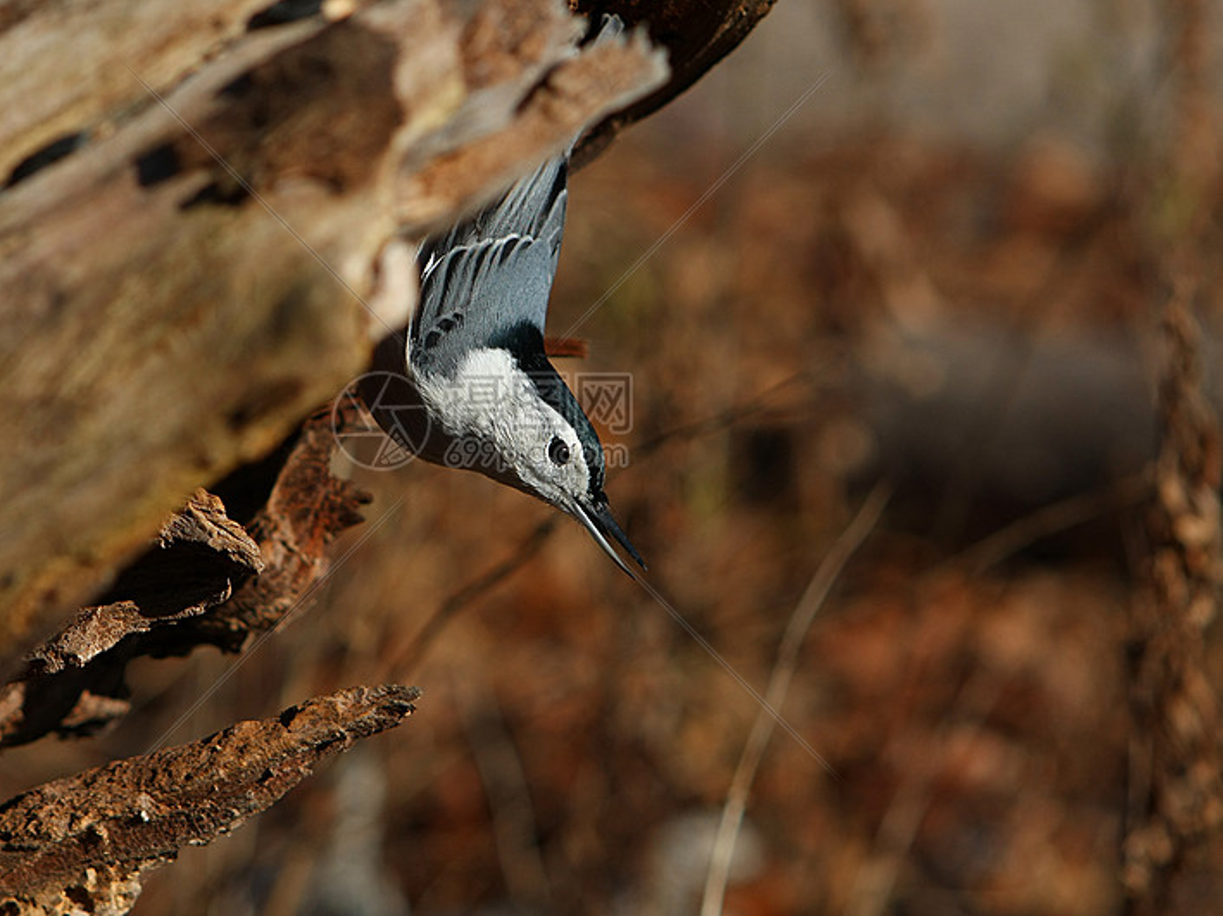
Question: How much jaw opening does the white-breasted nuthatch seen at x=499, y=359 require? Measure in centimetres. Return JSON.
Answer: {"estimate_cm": 3.9}

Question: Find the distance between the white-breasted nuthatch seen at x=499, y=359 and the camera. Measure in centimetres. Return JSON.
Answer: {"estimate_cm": 40.4}

